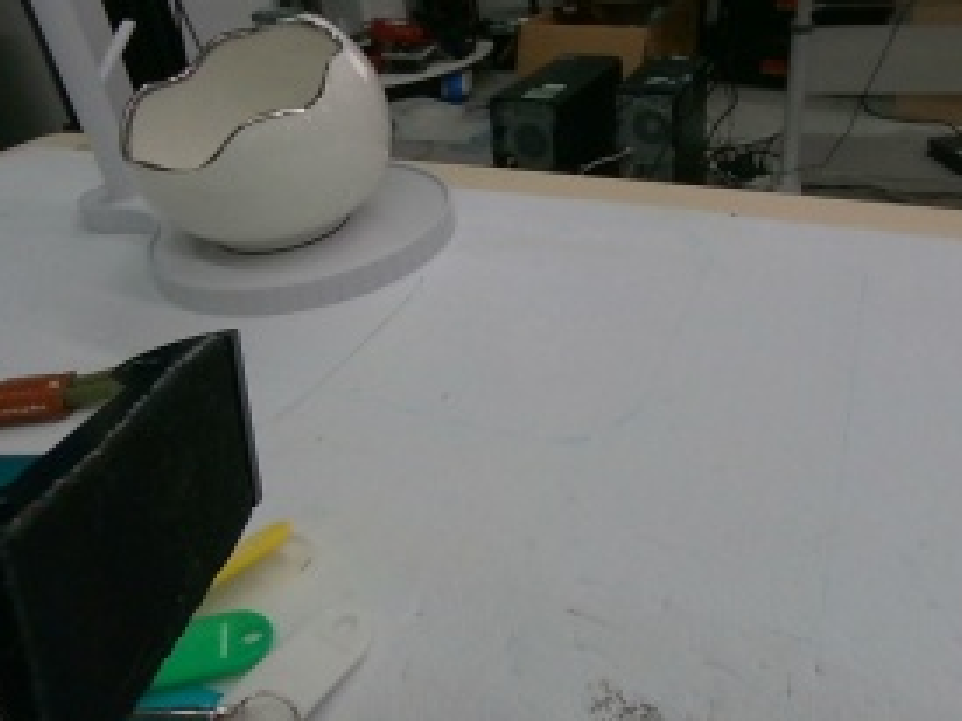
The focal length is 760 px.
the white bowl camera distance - 13.2 in.
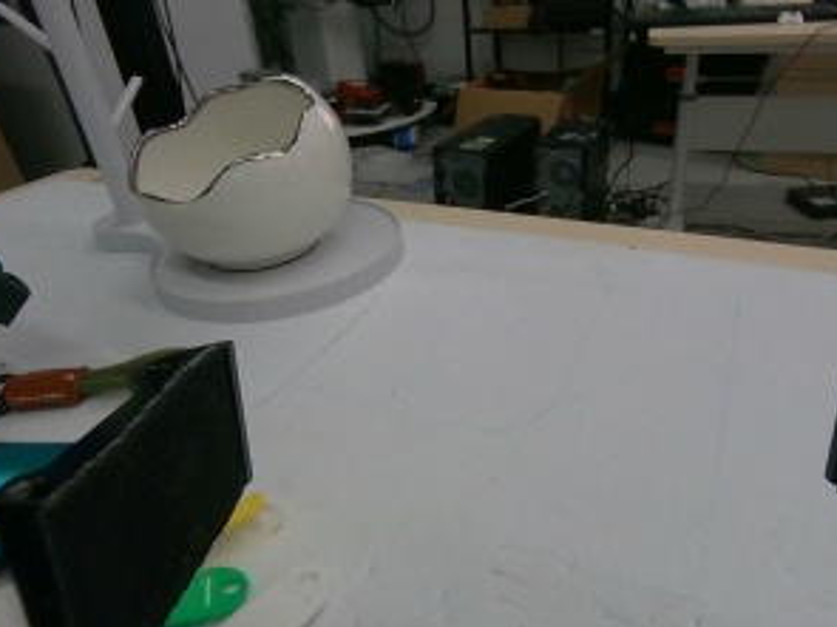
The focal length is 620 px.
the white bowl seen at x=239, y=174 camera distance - 12.9 in.
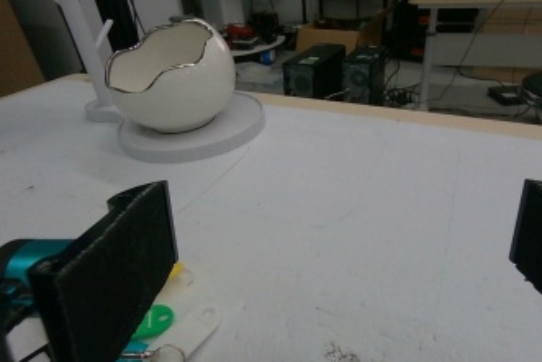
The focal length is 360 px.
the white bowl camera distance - 12.8 in.
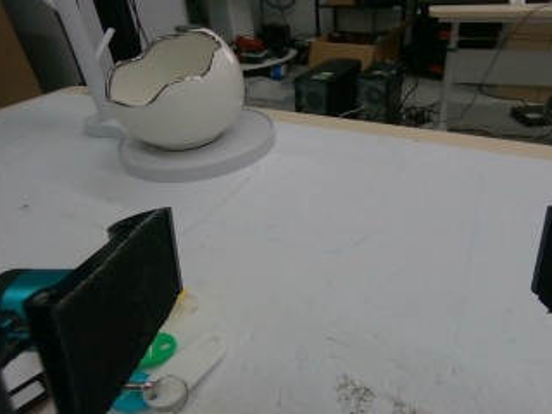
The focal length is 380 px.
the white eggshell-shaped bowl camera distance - 12.6 in.
